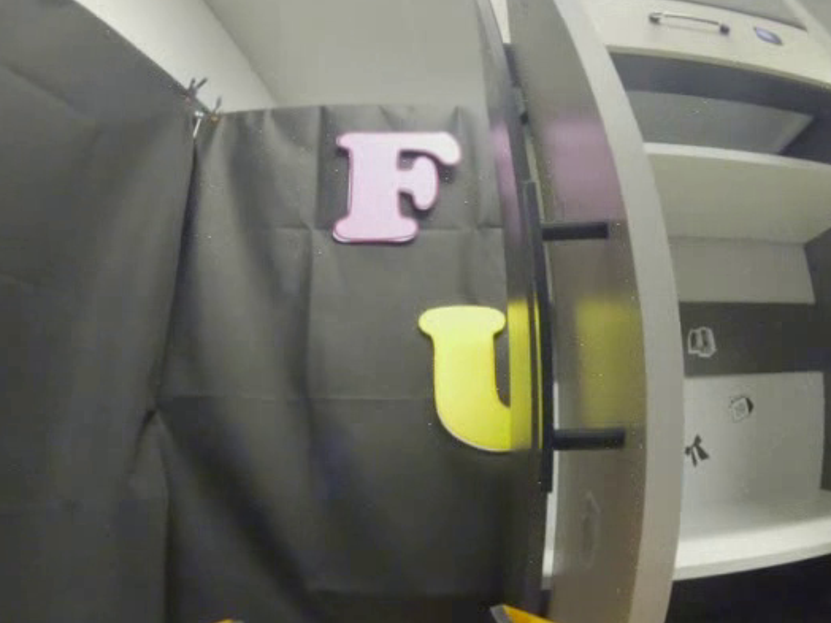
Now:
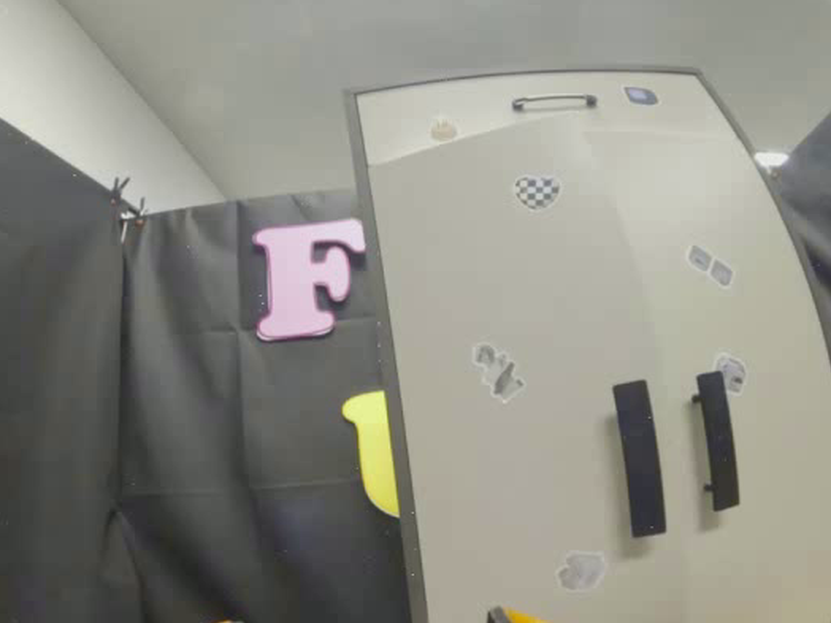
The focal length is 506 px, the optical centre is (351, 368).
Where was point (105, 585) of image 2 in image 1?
[131, 497]
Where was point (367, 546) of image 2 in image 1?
[432, 473]
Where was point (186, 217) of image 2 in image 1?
[264, 117]
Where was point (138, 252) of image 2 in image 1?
[210, 147]
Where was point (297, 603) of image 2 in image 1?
[342, 530]
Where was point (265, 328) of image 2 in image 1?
[342, 230]
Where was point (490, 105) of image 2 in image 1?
[628, 15]
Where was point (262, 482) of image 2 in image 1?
[322, 393]
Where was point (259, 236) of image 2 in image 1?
[343, 140]
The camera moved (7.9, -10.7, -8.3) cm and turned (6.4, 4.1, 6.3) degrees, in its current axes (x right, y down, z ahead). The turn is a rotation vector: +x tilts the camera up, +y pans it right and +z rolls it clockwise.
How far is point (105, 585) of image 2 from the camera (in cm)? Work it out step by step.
Match in image 1: (131, 497)
Lens distortion: too large to triangulate
Depth ≈ 91.0 cm
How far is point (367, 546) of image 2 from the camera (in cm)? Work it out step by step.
Match in image 1: (432, 473)
Lens distortion: too large to triangulate
Depth ≈ 100.9 cm
